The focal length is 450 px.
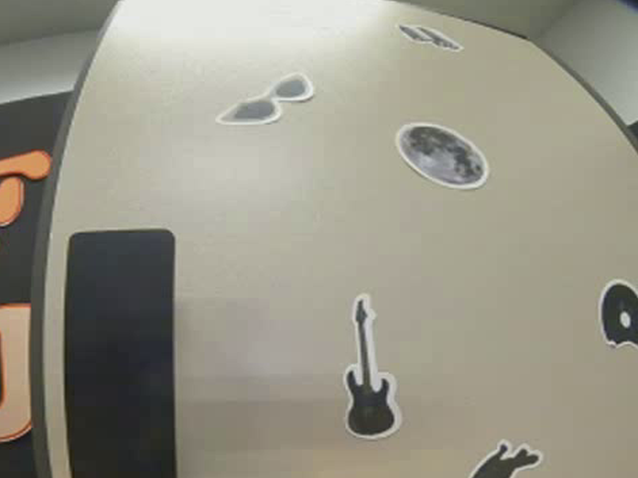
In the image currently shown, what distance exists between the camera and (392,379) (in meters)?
0.169

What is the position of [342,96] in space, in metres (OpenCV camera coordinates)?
(0.016, -0.088, 0.225)

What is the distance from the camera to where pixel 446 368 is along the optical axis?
6.98 inches

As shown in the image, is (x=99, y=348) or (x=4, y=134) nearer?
(x=99, y=348)

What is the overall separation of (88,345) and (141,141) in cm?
11.6

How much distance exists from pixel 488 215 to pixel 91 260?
7.37 inches

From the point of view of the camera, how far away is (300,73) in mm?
227

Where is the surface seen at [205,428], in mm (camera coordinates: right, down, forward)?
(-41, 80, 141)

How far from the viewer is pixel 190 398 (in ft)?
0.472

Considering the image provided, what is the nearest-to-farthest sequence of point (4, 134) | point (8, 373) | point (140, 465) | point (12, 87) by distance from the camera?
point (140, 465), point (8, 373), point (4, 134), point (12, 87)

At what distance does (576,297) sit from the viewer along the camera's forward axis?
0.707ft

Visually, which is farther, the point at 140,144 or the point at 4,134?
the point at 4,134

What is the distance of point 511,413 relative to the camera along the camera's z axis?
0.179 metres

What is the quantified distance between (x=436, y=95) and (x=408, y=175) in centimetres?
8.0

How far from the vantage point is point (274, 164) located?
19.5cm

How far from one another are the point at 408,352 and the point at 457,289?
43 millimetres

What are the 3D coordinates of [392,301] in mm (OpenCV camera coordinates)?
(32, 29, 182)

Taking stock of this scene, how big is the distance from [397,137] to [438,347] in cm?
12.0

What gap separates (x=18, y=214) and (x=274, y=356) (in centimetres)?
83.5

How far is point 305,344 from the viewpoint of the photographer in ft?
0.541

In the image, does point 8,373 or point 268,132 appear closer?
point 268,132

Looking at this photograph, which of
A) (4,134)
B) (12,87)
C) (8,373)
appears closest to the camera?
(8,373)

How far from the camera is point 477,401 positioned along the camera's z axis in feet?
0.577
